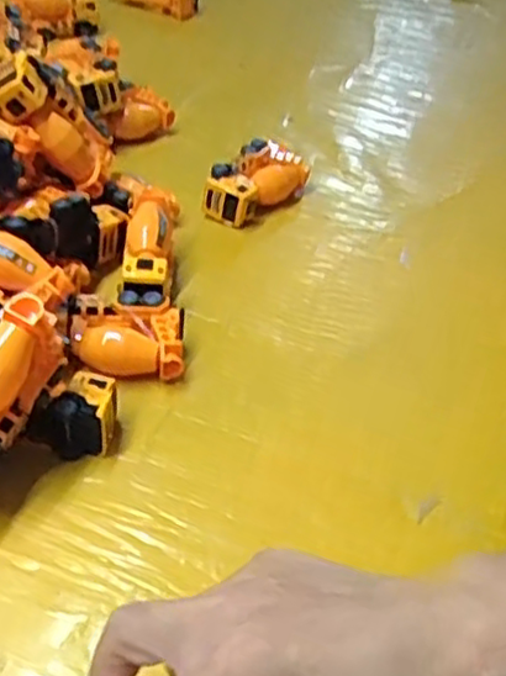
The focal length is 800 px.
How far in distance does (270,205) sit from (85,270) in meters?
0.205

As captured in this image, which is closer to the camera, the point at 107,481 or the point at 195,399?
the point at 107,481

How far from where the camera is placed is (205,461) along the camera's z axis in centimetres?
48.1

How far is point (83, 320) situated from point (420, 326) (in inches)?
9.78

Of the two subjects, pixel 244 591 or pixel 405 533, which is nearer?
pixel 244 591

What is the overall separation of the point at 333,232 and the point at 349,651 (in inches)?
18.46

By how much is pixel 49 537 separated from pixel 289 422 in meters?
0.168

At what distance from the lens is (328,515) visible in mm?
459

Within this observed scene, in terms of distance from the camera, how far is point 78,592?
0.407 meters

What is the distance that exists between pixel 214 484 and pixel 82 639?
4.72 inches

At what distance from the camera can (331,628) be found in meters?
0.295

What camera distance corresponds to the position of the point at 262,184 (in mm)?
715

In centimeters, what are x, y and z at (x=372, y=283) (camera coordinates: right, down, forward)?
(9.6, -4.3, 64.9)

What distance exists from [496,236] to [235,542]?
410 mm

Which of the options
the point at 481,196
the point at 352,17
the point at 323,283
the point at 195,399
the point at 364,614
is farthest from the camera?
the point at 352,17

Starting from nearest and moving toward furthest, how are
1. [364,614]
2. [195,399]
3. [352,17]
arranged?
1. [364,614]
2. [195,399]
3. [352,17]

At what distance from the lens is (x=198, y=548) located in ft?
1.426

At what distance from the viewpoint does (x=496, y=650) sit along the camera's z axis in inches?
11.35

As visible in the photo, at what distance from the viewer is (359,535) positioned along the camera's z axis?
1.480 feet

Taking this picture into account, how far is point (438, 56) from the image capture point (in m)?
1.042

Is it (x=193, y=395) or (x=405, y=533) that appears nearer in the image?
(x=405, y=533)

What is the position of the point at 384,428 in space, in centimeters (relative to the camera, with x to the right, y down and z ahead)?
(8.6, 6.0, 52.0)

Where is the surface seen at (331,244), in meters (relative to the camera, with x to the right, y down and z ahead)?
(0.067, -0.078, 0.688)
